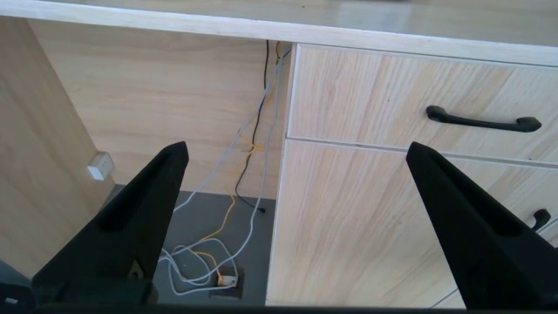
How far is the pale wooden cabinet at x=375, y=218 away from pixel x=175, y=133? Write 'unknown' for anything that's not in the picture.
86.5 centimeters
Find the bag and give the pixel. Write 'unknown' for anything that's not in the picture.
unknown
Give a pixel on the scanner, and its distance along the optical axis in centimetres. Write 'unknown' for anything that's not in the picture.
unknown
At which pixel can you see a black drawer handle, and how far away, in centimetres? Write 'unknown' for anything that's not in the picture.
x=484, y=120, 34.7 centimeters
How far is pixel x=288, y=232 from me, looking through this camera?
57.9 centimeters
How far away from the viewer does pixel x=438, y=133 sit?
36.6 centimeters
